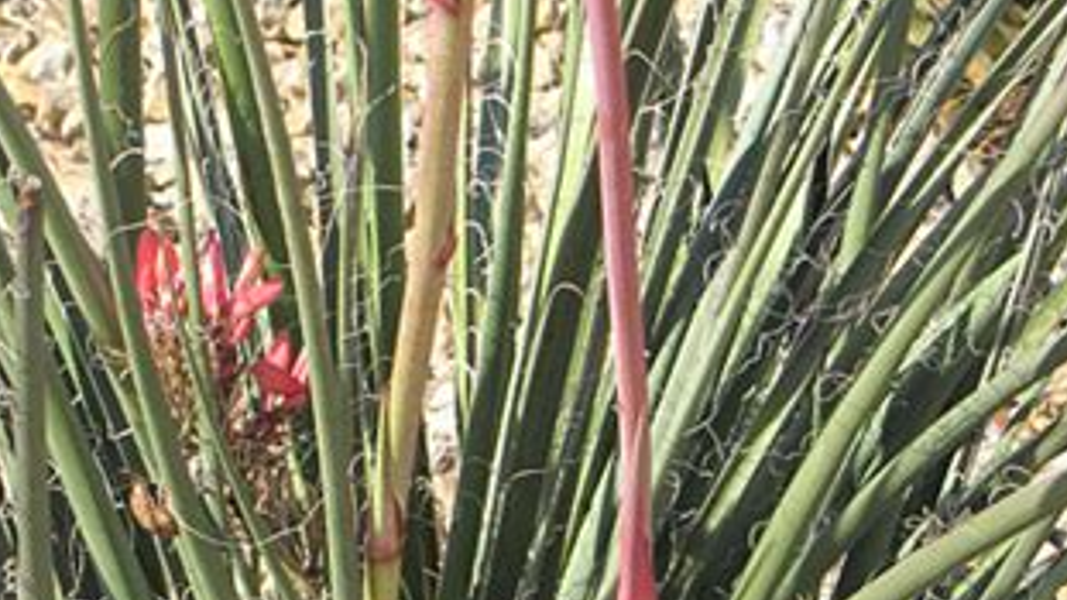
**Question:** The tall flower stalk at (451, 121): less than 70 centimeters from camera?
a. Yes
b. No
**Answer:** b. No

